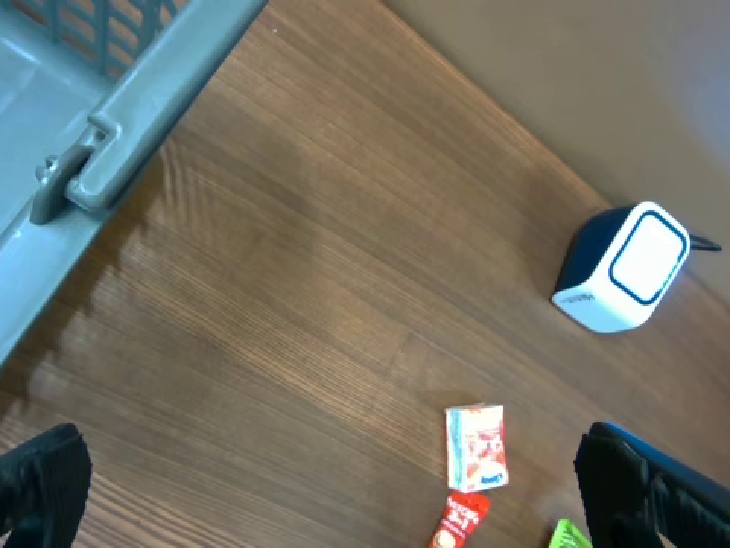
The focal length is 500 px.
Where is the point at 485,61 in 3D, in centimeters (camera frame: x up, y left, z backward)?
(22.2, -12.6, -52.4)

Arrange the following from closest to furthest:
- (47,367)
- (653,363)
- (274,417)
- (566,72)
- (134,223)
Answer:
(47,367), (134,223), (274,417), (566,72), (653,363)

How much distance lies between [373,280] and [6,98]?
32.2 centimetres

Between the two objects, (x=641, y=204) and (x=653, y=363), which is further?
(x=653, y=363)

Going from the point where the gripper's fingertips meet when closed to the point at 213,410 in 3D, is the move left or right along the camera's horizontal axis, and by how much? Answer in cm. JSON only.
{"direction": "left", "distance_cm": 11.3}

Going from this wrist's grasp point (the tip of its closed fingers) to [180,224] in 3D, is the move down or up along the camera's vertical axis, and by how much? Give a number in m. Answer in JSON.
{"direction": "up", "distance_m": 0.074}

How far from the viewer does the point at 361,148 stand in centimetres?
47.7

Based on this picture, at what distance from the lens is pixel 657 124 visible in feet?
1.638

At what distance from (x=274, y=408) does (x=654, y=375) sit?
0.470 meters

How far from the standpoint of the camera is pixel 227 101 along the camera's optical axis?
0.424 metres

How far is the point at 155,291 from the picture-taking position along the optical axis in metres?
0.376

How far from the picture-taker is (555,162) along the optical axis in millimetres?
589

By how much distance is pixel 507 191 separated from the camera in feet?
1.803

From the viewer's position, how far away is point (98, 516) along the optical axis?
1.108 feet

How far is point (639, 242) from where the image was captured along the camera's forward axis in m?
0.510

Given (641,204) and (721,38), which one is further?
(641,204)

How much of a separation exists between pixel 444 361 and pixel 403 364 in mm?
46

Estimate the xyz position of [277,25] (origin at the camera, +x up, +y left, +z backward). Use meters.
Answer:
(0.233, 0.082, -0.456)

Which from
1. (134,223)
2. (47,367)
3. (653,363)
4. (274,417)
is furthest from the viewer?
(653,363)

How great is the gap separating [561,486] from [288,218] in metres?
0.395

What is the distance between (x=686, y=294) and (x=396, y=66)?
0.475m

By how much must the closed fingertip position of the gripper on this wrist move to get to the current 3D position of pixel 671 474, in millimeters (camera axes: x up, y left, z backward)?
(5, -51, 21)

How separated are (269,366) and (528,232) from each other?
321 mm

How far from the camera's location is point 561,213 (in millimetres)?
580

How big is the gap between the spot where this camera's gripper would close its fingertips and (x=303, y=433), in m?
0.335

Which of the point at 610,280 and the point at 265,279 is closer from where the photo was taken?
the point at 265,279

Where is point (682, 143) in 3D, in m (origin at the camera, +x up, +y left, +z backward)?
(0.129, -0.314, -0.506)
